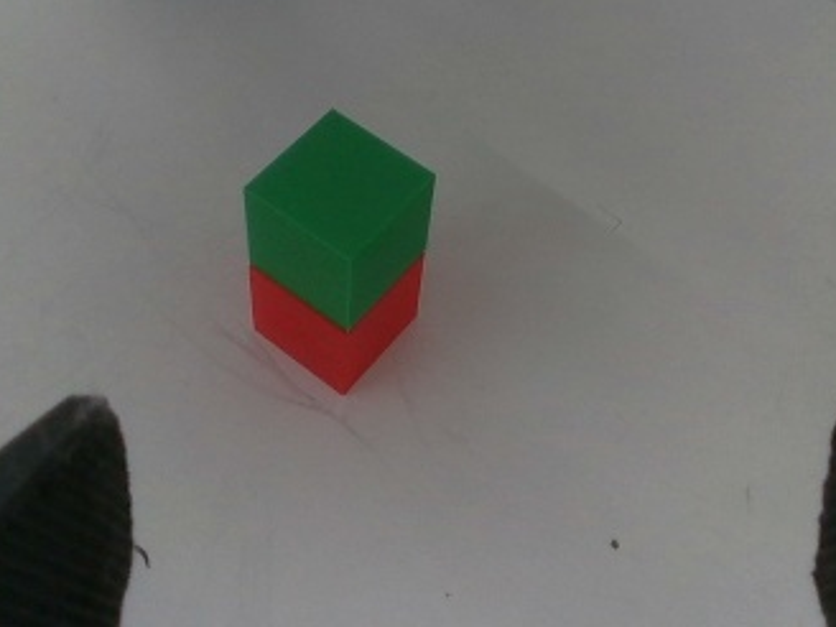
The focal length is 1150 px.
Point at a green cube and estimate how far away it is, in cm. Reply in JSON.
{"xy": [337, 202], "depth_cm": 40.3}
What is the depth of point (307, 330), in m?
0.451
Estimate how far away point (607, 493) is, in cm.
45.5
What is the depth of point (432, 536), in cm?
43.7
